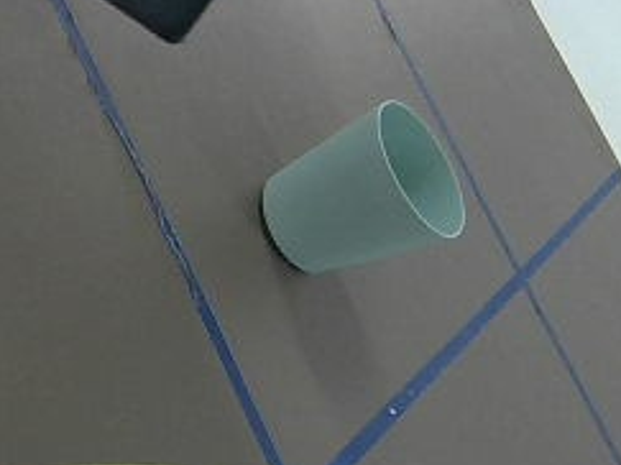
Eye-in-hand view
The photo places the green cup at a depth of 58.5 cm.
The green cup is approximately 6.3 cm in width.
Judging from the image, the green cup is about 9.6 cm long.
